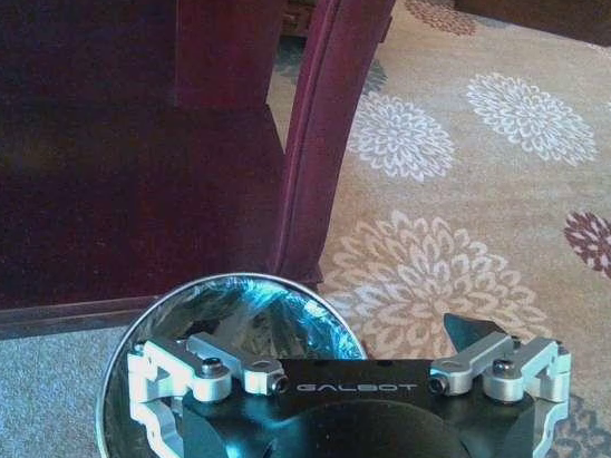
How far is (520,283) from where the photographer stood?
860 mm

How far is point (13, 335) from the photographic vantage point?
589 millimetres

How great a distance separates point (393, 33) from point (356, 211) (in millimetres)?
858

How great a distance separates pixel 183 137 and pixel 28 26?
281 mm

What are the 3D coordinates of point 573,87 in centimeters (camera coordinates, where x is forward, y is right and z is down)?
(151.8, 96.8, -51.2)

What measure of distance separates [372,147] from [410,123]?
0.572 feet

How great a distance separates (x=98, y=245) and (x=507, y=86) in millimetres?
1324

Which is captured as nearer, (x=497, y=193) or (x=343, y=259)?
(x=343, y=259)

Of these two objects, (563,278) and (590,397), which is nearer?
(590,397)

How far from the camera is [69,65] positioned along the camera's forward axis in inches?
29.03

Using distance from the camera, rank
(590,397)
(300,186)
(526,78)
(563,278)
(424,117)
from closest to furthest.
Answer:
1. (300,186)
2. (590,397)
3. (563,278)
4. (424,117)
5. (526,78)

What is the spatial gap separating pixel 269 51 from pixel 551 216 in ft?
2.47

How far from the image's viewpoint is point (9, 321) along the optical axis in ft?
1.85

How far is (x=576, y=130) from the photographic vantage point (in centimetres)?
131.5

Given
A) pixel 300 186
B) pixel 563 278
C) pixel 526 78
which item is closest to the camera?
pixel 300 186

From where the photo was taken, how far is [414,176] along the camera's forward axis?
0.99 meters

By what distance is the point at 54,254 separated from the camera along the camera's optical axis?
23.86 inches

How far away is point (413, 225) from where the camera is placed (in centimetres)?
89.3

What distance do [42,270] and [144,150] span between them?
0.26 meters

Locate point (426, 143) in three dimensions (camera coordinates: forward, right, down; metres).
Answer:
(1.086, 0.306, -0.217)

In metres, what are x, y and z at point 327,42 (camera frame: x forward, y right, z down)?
(0.428, 0.022, -0.185)

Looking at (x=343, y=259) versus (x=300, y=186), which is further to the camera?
(x=343, y=259)

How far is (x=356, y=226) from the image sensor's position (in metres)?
0.85
